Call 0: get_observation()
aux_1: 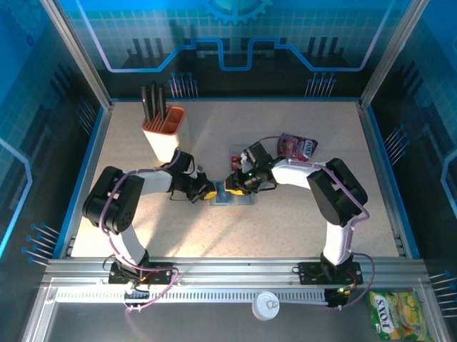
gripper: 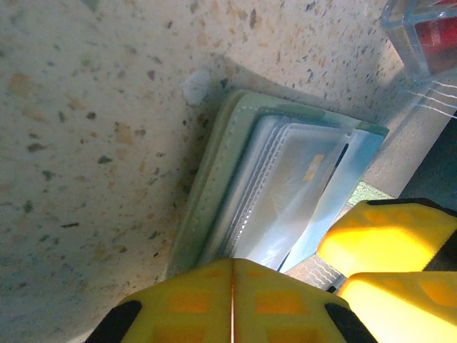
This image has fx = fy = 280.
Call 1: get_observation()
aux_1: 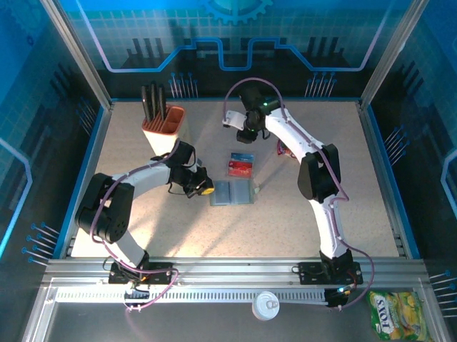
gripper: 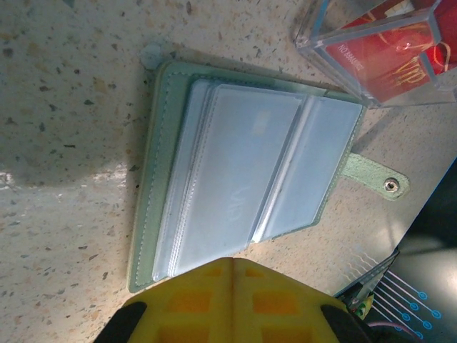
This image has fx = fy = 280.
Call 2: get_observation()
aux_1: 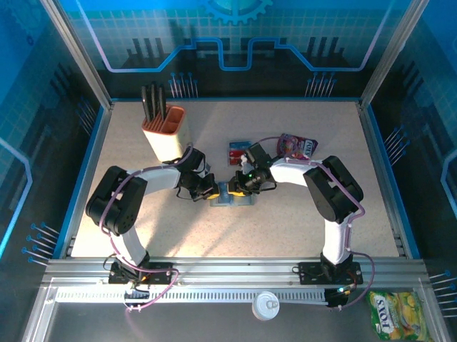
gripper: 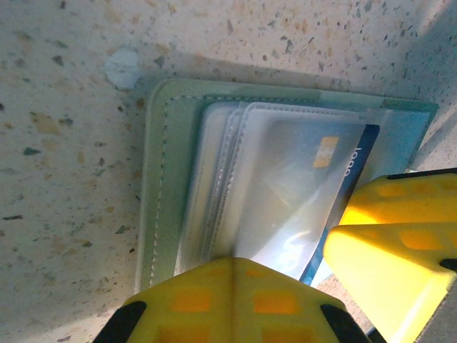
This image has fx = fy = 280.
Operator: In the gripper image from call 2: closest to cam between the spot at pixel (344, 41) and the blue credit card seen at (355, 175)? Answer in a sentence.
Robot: The spot at pixel (344, 41) is closer.
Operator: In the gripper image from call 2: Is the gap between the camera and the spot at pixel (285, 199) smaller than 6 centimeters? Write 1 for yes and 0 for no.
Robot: 0
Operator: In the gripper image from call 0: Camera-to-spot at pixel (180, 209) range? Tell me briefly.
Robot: Estimated at 7.8 centimeters.
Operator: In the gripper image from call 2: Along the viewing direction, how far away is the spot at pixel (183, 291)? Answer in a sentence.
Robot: The camera is 7.0 centimeters from the spot at pixel (183, 291).
